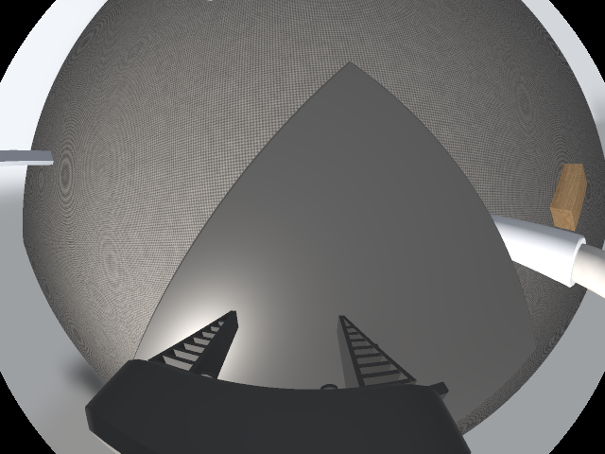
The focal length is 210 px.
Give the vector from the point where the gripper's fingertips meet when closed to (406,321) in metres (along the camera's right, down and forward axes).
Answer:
(0.102, 0.031, 0.051)

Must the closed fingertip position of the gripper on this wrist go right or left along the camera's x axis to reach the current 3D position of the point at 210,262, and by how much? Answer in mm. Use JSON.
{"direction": "left", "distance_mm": 67}

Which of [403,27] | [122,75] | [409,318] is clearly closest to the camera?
[409,318]

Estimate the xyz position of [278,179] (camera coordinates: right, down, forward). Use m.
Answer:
(-0.017, -0.034, 0.144)

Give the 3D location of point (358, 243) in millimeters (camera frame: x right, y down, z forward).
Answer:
(41, 12, 148)

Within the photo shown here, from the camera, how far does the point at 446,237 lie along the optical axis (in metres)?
0.143

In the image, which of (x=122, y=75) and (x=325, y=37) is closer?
(x=325, y=37)

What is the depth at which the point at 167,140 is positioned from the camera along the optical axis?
3.231 ft

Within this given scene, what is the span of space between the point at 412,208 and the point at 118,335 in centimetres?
255.1

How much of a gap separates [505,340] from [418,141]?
0.968 ft

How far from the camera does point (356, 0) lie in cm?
74.7

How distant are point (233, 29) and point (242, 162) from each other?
0.929m

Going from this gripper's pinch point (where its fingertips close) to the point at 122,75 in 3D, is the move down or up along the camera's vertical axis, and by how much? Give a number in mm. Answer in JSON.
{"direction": "up", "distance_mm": 1281}

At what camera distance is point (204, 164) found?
3.277ft

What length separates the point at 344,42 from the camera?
0.831 metres

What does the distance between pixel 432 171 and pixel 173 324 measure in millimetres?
281

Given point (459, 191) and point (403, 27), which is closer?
point (459, 191)

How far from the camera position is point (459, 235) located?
14.2 cm

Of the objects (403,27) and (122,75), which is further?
(122,75)

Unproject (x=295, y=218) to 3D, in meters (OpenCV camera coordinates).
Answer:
(-0.005, -0.006, 0.148)

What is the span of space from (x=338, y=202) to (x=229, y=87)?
1.157 meters

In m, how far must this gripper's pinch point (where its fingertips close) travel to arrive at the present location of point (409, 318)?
0.120

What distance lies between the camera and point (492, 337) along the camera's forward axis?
0.158 m

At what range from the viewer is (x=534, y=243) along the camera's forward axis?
0.678ft

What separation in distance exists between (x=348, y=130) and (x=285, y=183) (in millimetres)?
58

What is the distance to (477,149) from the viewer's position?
881mm

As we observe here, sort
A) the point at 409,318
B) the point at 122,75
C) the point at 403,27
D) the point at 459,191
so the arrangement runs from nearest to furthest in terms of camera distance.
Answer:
the point at 459,191 < the point at 409,318 < the point at 403,27 < the point at 122,75
